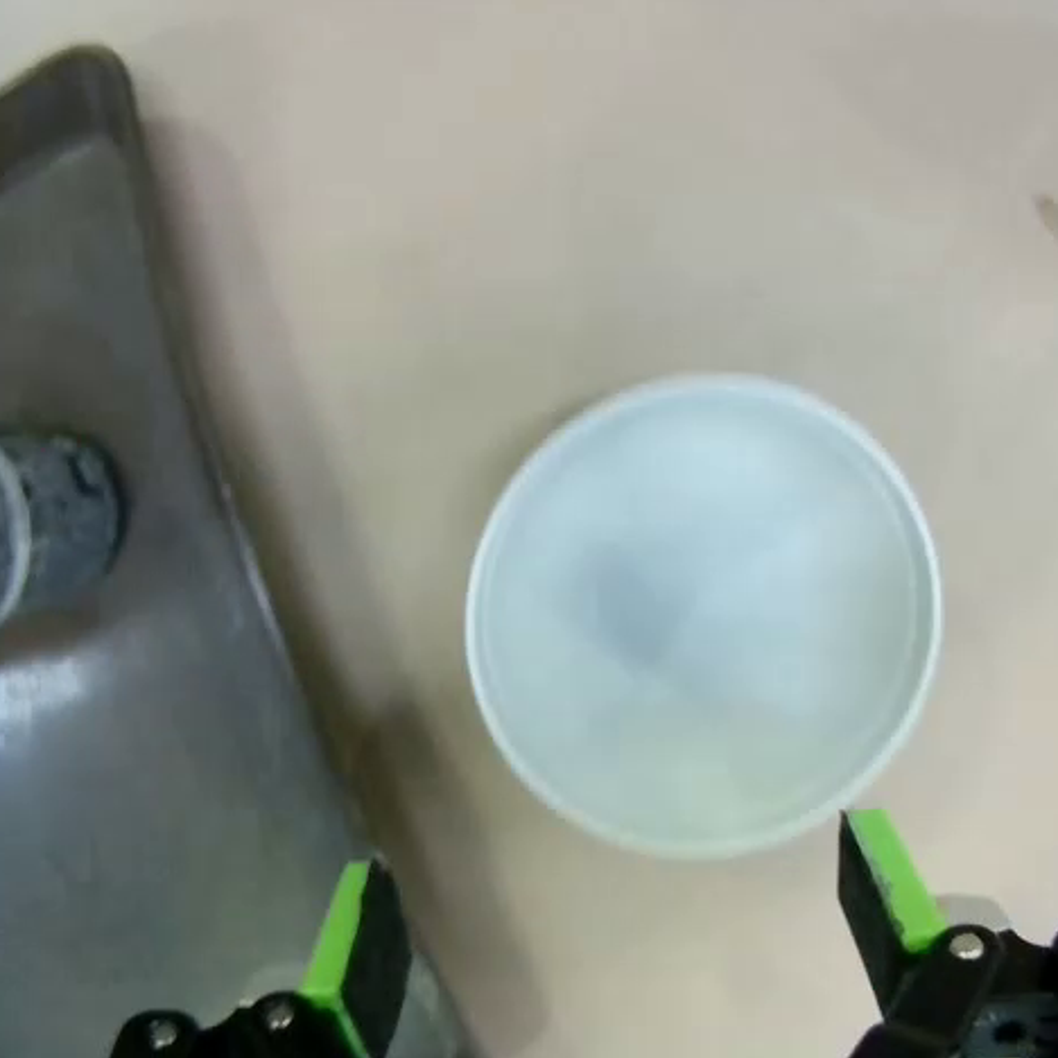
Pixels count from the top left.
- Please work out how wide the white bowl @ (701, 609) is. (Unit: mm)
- 112 mm.
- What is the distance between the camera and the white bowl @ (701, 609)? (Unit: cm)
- 23.3 cm.
